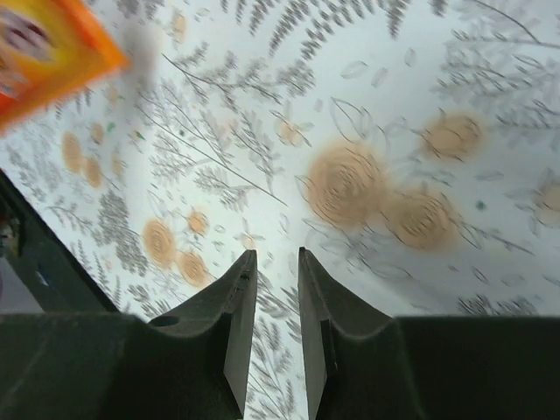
required lateral move for the floral cloth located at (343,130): Right.
the floral cloth forward separation from fingertips along the gripper's pointing direction: 62 mm.
